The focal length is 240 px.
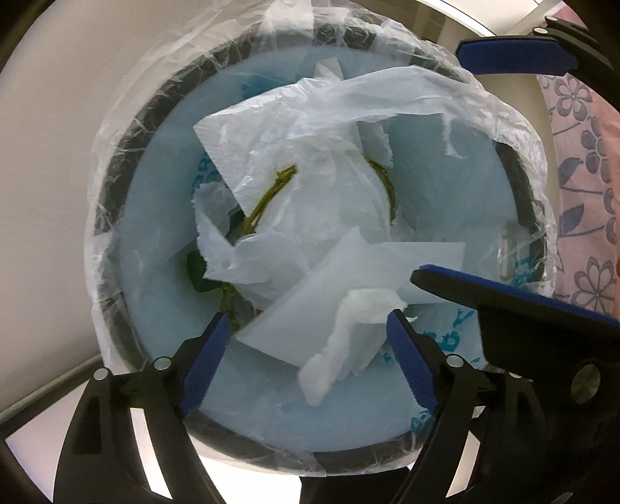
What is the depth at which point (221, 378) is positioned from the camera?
11.9cm

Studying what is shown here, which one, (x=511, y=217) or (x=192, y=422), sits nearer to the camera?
(x=192, y=422)

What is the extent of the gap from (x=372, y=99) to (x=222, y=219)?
9.8 centimetres

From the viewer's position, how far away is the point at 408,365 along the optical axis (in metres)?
0.083

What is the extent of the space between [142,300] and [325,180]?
111 millimetres

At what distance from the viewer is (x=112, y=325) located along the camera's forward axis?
76mm

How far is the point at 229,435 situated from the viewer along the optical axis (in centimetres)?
8.8

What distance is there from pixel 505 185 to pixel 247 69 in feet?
0.550

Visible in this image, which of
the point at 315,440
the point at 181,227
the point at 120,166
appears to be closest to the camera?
the point at 120,166

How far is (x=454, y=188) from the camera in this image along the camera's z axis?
0.471ft

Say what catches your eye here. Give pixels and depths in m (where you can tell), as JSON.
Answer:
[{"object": "clear plastic bag", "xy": [186, 50]}, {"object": "round dark trash bin", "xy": [116, 186], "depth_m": 0.079}, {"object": "crumpled tissue", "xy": [349, 341]}, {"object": "pink flowered cloth", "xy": [581, 175]}]

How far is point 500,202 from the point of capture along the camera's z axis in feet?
0.391

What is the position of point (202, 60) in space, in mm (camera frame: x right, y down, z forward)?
(-50, -90, 78)

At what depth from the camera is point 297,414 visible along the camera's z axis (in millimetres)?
119

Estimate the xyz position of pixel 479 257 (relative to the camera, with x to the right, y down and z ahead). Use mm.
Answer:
(122, 4, 139)

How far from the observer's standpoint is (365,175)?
0.121 m

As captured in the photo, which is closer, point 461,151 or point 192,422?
point 192,422

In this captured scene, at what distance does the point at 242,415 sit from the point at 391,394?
97 millimetres
